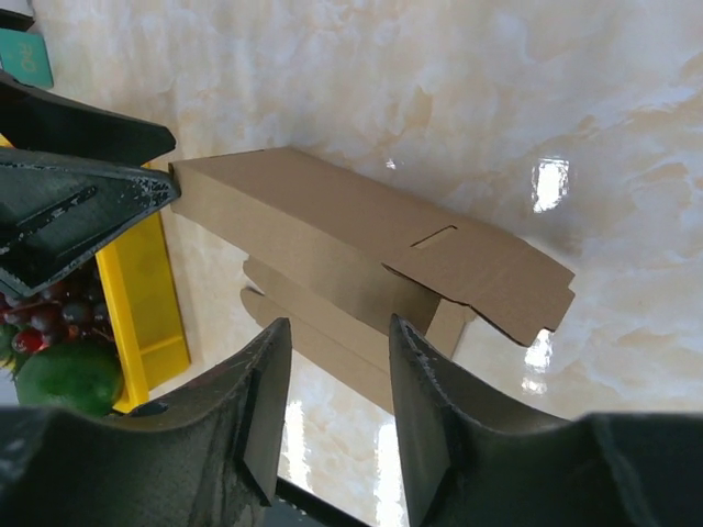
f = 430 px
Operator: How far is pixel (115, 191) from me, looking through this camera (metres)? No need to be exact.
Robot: 0.20 meters.
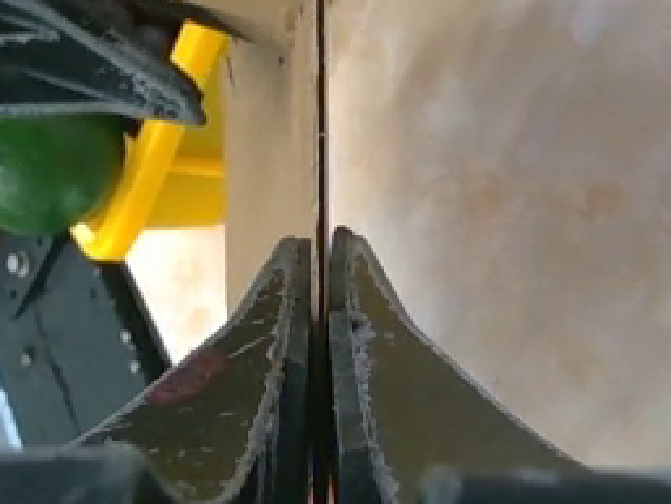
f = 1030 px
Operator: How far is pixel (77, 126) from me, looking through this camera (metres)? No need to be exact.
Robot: 0.37 meters.
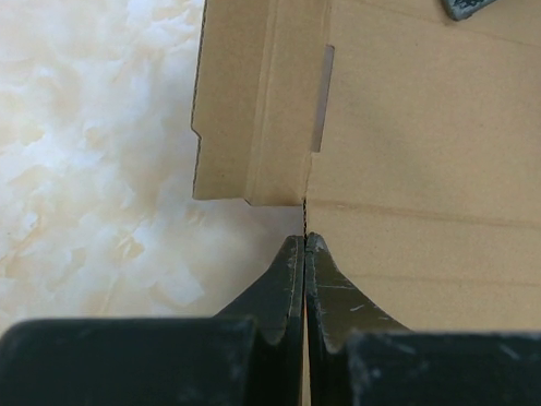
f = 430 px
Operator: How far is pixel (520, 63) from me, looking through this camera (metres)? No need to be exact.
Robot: 0.17 meters.
